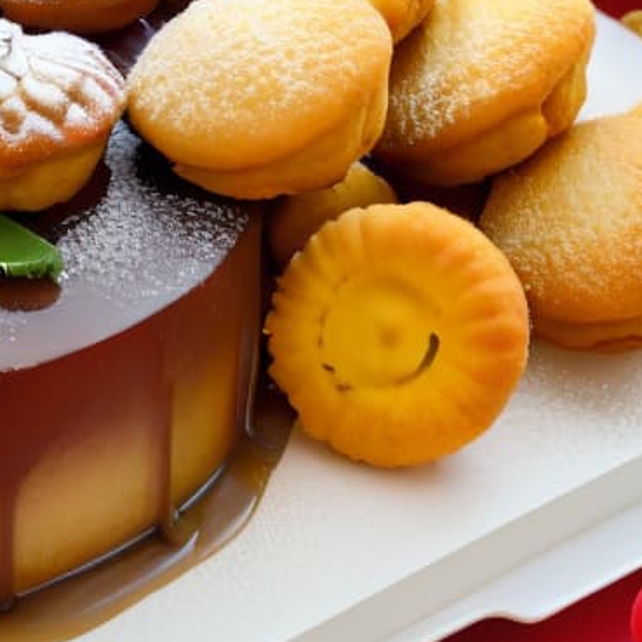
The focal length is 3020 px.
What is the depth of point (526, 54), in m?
0.62
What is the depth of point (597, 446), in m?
0.63
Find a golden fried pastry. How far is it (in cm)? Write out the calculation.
Position in the image: (397, 333)
Opposite edges: (350, 458), (448, 213)
Apparent size = √((448 − 350)² + (458 − 213)²) = 264 px
Real size ≈ 5.3 cm
Depth = focal length × real size / apparent size = 3020 × 5.3 / 264 = 60.6 cm
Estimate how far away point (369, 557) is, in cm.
60.2
